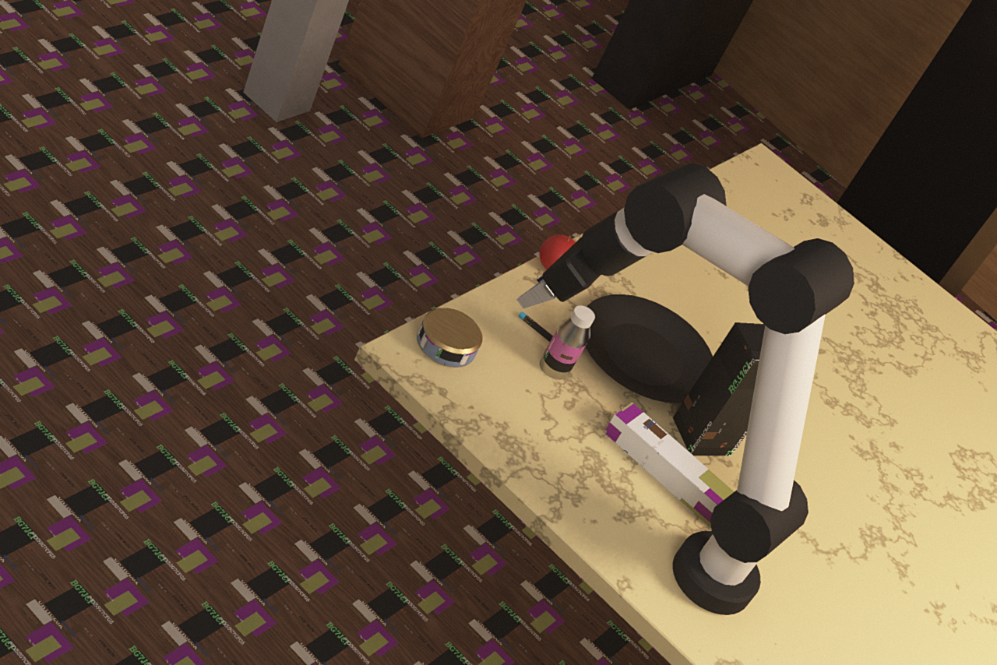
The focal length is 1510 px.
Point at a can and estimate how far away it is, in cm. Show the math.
Pixel: (449, 337)
Endpoints: (422, 324), (477, 351)
Apparent size = √((477 − 422)² + (351 − 324)²) = 61 px
Actual size ≈ 8.3 cm
Distance = focal length × actual size / apparent size = 1510 × 8.3 / 61 = 205.5 cm
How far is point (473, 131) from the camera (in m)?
3.93
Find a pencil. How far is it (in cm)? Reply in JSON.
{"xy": [535, 326], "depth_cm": 213.9}
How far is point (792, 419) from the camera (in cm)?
173.6
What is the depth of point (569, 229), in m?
3.78
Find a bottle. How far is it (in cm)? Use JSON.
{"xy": [567, 343], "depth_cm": 204.3}
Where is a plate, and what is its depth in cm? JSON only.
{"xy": [646, 347], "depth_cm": 220.2}
